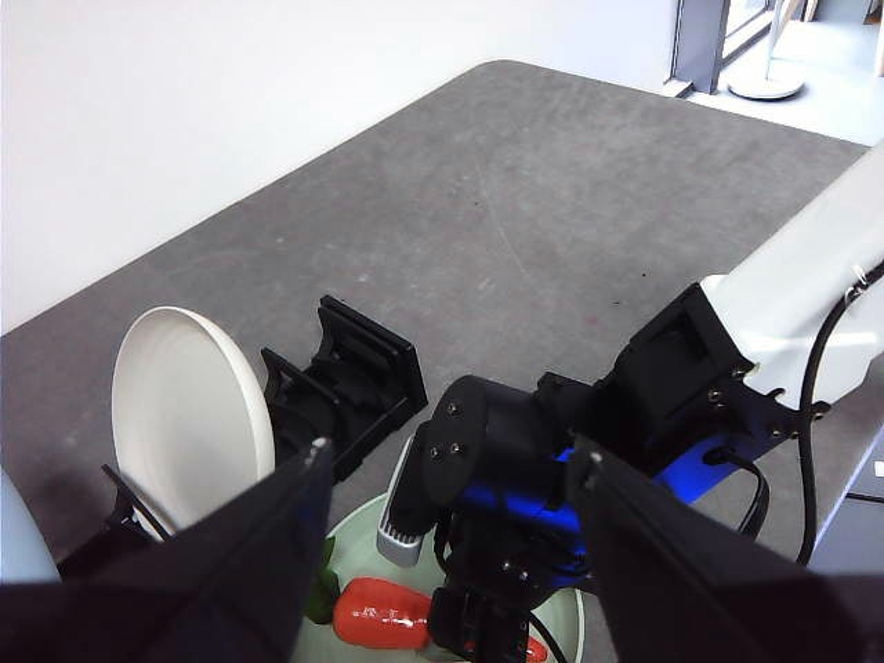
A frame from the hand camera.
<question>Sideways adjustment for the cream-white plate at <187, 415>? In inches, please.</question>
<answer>left 8.2</answer>
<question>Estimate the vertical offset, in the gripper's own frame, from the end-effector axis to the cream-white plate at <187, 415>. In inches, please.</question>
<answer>down 6.4</answer>
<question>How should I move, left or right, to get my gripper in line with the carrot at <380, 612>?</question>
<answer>left</answer>
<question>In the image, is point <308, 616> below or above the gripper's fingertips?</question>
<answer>below</answer>
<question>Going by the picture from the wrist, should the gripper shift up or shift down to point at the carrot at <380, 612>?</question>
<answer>down</answer>
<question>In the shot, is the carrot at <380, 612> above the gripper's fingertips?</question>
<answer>no</answer>
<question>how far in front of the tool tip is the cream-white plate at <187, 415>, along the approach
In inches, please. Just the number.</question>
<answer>12.9</answer>
